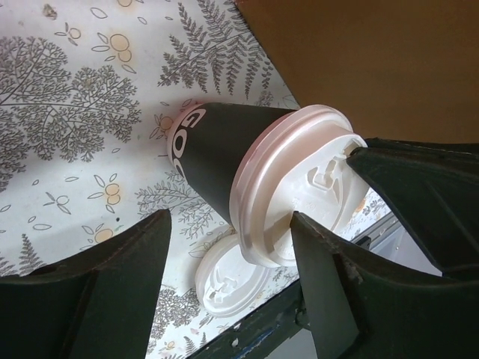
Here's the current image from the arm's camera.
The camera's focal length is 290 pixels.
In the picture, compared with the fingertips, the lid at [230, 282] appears lower.
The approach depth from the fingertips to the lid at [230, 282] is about 0.035m.
